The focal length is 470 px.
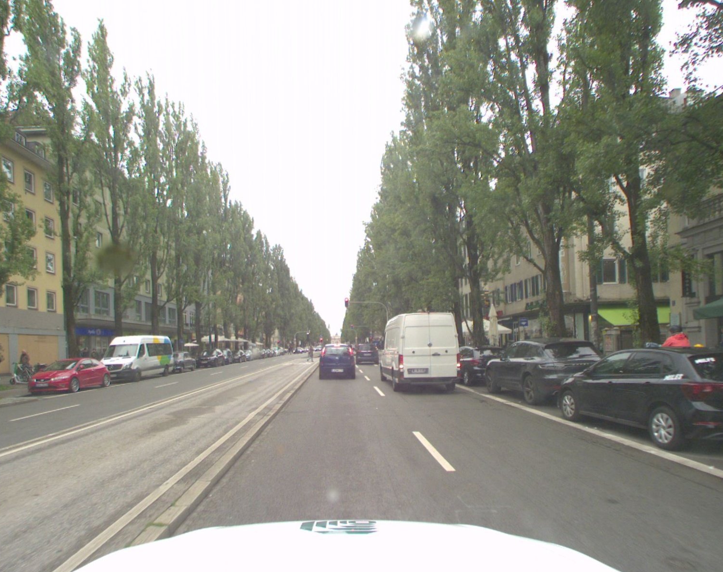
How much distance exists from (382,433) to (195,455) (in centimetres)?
328

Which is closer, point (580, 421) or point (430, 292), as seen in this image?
point (580, 421)

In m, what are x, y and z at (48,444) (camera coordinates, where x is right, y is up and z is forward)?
(-4.91, -2.43, 6.72)

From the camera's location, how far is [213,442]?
260 inches

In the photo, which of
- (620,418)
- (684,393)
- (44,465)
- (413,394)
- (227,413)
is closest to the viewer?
(44,465)

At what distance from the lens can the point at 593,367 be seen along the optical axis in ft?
28.3

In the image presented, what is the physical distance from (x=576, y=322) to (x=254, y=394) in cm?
2534

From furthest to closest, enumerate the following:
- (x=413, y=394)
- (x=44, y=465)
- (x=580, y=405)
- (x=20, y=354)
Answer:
(x=20, y=354) → (x=413, y=394) → (x=580, y=405) → (x=44, y=465)

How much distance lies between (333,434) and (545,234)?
1737 centimetres

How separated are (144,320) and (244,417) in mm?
47933

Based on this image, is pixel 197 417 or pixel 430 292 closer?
pixel 197 417

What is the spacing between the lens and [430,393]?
47.3 ft

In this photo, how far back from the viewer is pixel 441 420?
30.1 feet

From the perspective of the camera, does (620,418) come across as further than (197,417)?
No

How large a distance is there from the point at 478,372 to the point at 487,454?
10389 mm

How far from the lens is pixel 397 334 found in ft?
49.4

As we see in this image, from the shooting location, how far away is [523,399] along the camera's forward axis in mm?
12374

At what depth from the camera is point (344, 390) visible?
51.2 ft

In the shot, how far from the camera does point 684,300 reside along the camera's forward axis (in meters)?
22.9

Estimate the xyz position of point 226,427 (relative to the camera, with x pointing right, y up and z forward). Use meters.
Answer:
(-2.42, -2.49, 7.91)

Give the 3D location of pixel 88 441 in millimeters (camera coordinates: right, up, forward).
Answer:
(-4317, -2407, 6843)

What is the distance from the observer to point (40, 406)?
13671 mm

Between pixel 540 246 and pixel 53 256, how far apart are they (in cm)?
3536
